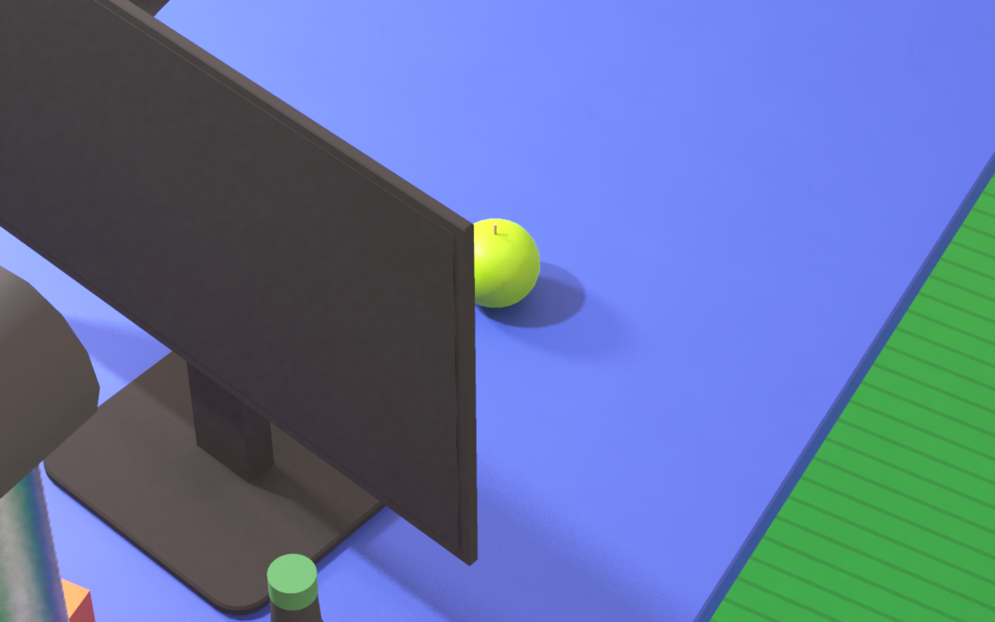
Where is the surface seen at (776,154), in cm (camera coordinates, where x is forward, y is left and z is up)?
(228.0, -22.6, 12.7)

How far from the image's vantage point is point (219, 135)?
5.751ft

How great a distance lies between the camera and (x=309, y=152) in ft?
5.537

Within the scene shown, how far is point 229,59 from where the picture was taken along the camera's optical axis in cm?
235.9

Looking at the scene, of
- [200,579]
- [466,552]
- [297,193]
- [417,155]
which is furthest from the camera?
[417,155]

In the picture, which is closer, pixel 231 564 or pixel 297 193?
pixel 297 193

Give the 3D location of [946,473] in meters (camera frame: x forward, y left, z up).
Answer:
(3.189, -0.508, -0.183)

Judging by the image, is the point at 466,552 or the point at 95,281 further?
the point at 95,281

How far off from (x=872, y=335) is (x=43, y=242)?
2.057ft

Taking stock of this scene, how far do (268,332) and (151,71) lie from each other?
7.79 inches

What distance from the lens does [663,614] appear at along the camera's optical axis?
196.6cm

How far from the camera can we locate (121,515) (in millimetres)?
2014

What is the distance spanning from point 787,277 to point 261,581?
494 millimetres

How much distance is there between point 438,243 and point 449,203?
1.971 ft

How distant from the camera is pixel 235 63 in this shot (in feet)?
7.729

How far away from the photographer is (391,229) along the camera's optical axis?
1.672 meters

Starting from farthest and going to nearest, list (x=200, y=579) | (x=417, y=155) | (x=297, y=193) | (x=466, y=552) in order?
(x=417, y=155)
(x=200, y=579)
(x=466, y=552)
(x=297, y=193)

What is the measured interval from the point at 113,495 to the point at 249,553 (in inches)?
4.51

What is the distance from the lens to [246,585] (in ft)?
6.466

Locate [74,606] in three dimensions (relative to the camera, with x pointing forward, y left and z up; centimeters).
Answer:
(191.5, 28.8, -20.1)

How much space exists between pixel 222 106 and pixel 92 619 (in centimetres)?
41.6

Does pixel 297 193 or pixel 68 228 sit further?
pixel 68 228

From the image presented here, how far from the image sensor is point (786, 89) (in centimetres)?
233.3
